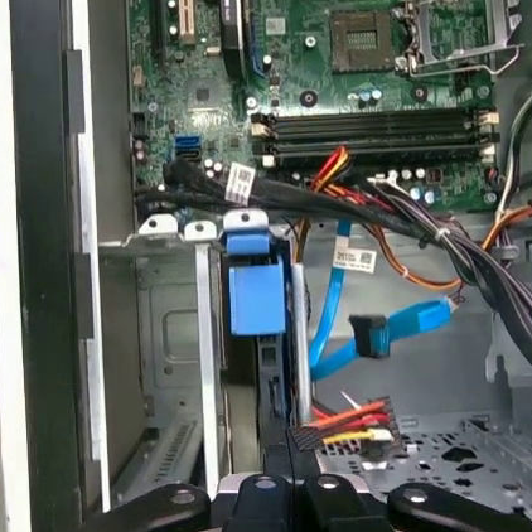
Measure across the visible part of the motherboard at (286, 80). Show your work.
Physical size ~ 24.3 cm
Edge pixels: (130, 80), (492, 80)
Size in the image = 492 - 130 = 362 px
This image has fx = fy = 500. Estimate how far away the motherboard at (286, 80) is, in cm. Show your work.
Depth = focal length * physical size / size in the image = 500 * 24.3 / 362 = 33.6 cm
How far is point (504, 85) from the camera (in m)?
0.346
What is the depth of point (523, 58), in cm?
31.7
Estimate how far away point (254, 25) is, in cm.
33.6
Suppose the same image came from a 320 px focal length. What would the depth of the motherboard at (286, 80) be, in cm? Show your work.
Depth = focal length * physical size / size in the image = 320 * 24.3 / 362 = 21.5 cm
